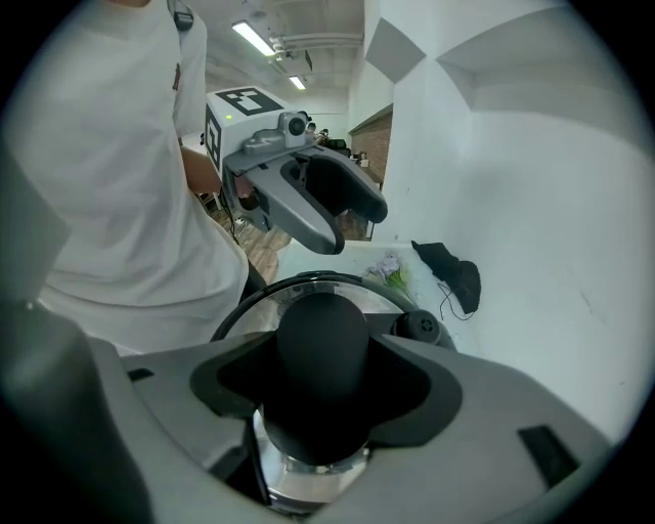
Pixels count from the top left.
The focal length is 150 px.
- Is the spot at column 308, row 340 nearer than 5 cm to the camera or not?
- No.
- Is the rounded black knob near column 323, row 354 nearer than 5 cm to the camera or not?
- No.
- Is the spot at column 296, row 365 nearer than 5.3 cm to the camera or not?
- No.
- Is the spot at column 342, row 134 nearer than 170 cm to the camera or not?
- No.
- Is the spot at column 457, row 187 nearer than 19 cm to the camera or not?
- No.
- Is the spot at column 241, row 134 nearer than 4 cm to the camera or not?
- No.
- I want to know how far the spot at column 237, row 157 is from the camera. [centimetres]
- Roughly 10.8 cm.
